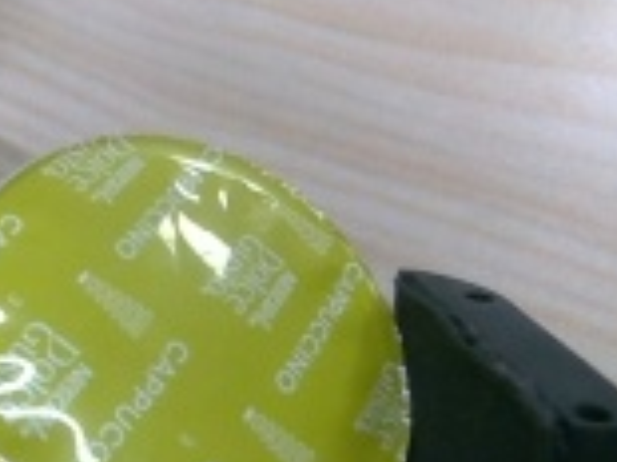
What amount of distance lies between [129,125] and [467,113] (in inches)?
2.44

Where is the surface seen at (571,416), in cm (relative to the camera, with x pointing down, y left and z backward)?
(1.5, -2.0, -7.4)

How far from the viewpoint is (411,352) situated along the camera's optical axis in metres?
0.10

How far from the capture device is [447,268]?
15.2cm

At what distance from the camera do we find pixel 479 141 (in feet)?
0.55

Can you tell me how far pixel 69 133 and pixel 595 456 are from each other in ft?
0.36

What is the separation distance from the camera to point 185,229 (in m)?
0.09

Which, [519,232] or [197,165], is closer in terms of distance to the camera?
[197,165]

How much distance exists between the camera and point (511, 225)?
15.9cm

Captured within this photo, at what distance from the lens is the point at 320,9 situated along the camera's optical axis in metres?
0.18

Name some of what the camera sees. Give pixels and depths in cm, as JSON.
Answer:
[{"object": "coffee capsule", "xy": [177, 380], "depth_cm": 7.9}]

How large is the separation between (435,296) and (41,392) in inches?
1.66

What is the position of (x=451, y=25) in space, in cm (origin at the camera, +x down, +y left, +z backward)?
(-4.0, -2.6, -18.2)

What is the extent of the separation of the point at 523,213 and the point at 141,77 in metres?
0.07

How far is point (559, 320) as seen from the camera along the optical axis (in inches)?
5.92

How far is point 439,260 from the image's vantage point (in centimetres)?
15.3

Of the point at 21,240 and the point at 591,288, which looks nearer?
the point at 21,240
